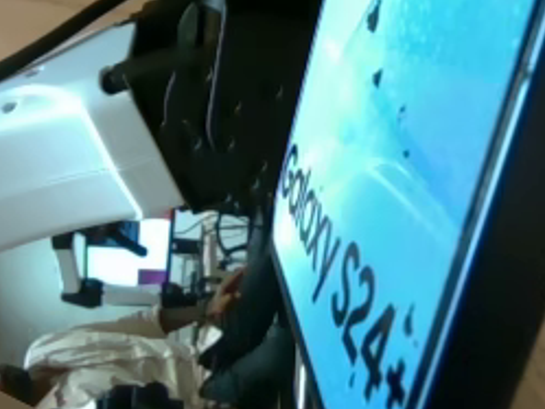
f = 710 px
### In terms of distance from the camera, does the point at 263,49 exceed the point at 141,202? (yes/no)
no

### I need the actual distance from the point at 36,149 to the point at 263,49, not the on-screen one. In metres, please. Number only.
0.085

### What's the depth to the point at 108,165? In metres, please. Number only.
0.245

